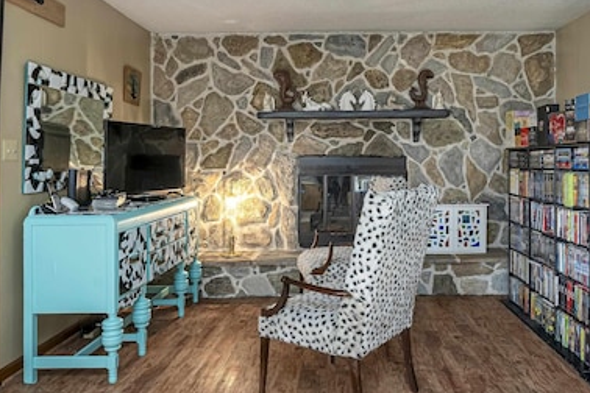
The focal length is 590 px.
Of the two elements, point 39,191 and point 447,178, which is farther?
point 447,178

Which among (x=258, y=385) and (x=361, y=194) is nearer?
(x=258, y=385)

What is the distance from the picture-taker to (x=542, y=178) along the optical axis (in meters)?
4.20

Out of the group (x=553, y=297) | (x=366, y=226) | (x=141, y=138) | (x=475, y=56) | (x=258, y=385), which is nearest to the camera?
(x=366, y=226)

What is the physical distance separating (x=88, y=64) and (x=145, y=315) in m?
1.91

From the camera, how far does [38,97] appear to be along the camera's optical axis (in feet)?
12.1

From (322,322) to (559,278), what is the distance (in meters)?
1.94

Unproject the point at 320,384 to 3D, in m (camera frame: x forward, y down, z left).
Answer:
(3.22, 1.04, -0.14)

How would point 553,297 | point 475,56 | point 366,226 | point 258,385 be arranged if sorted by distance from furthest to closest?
point 475,56, point 553,297, point 258,385, point 366,226

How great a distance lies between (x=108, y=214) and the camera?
3.43m

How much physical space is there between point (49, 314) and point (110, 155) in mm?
1174

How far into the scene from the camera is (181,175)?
17.5ft

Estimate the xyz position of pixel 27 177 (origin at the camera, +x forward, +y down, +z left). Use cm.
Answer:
(362, -11, 156)

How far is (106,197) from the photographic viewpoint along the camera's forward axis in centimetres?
387

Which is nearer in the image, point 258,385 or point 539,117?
point 258,385

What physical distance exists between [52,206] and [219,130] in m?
2.48

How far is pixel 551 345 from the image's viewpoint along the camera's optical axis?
377 centimetres

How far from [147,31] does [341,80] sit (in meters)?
1.88

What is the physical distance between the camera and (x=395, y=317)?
113 inches

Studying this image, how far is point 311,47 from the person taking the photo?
5.77m

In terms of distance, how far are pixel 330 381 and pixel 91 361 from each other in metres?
1.36

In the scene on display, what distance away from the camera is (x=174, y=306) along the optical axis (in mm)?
5056

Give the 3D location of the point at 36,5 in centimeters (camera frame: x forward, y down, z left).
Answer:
(375, -114, 154)
